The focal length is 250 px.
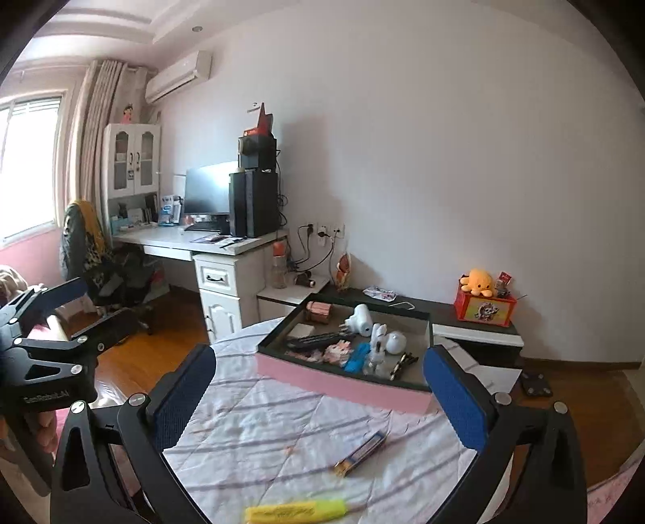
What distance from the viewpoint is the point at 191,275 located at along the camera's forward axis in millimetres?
2087

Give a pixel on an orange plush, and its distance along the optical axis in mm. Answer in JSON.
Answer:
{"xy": [480, 282], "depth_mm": 1054}

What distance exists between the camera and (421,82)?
99.9cm

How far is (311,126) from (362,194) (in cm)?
52.9

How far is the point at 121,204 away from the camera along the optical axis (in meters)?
1.684

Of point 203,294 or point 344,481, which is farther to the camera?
point 203,294

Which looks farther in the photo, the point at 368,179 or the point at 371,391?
the point at 368,179

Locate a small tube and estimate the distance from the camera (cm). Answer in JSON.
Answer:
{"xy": [361, 452], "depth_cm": 23.8}

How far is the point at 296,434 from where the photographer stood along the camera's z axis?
0.278 m

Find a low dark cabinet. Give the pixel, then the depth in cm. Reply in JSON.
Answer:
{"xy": [444, 312], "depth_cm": 121.9}

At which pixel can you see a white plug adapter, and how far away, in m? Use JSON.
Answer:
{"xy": [361, 319], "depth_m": 0.485}

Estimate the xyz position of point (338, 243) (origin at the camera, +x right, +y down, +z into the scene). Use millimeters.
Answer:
(129, -193, 1474)

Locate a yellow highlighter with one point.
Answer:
(296, 510)

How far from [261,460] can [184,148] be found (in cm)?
224.0

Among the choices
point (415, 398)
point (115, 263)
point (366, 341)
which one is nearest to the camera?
point (415, 398)

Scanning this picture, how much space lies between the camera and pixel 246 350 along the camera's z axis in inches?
17.49

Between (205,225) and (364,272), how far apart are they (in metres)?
1.150

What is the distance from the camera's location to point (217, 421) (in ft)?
0.926

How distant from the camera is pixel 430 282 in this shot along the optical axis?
52.73 inches

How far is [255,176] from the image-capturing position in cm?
121.0

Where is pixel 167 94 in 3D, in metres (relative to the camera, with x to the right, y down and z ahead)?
(-1.385, -1.688, 1.521)

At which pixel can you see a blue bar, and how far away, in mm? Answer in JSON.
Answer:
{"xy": [357, 357], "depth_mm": 415}

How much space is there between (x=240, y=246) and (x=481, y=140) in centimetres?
141.5
